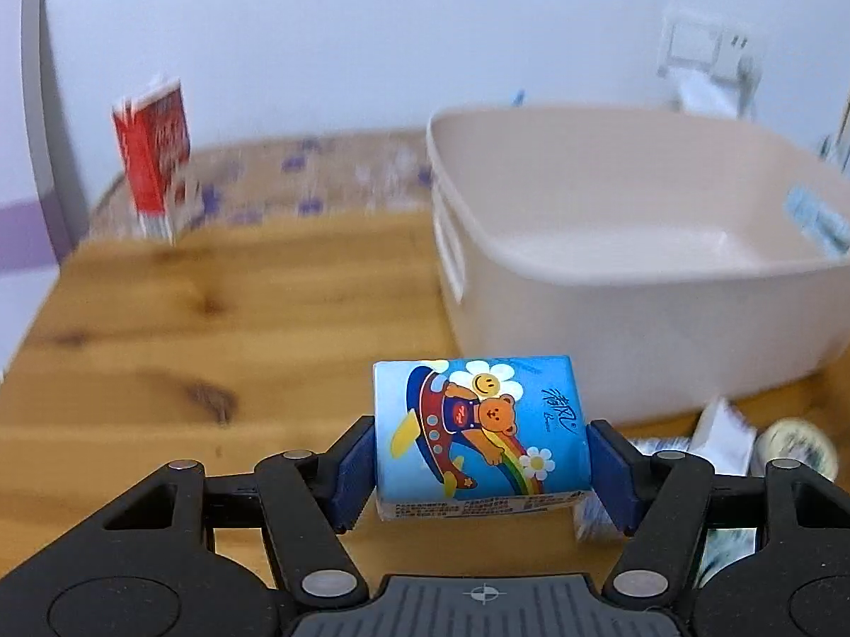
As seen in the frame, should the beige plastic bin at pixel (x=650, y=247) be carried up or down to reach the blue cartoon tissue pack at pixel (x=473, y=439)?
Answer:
down
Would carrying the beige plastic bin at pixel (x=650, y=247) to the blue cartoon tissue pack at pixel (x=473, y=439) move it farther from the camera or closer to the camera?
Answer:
closer
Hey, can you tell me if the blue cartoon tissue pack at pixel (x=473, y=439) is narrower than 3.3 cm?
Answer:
no
